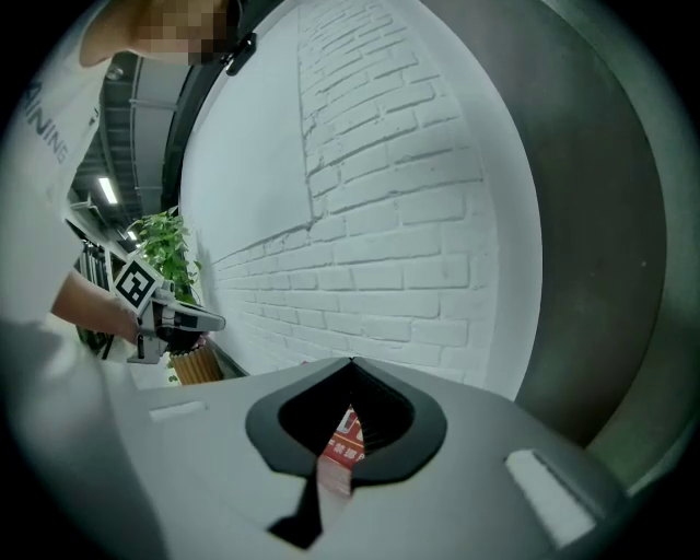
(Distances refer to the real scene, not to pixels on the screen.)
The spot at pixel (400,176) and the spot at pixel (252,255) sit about 619 millimetres from each other.
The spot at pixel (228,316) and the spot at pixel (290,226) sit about 999 millimetres from each other.
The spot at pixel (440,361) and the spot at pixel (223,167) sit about 1244 millimetres from each other.
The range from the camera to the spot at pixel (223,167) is 673 millimetres.
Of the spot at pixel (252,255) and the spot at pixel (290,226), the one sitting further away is the spot at pixel (252,255).
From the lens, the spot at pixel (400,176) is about 279 millimetres away.
